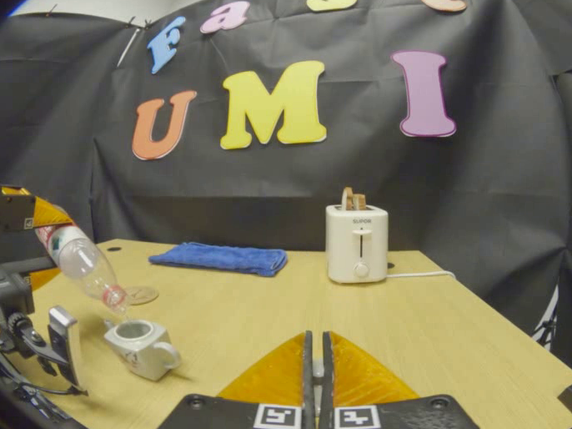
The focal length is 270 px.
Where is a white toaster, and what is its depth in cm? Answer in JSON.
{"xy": [358, 227], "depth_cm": 51.0}
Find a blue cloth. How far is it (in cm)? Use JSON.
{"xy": [247, 260], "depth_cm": 61.9}
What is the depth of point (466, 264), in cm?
66.9
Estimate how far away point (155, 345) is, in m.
0.19
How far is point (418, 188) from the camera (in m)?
0.69
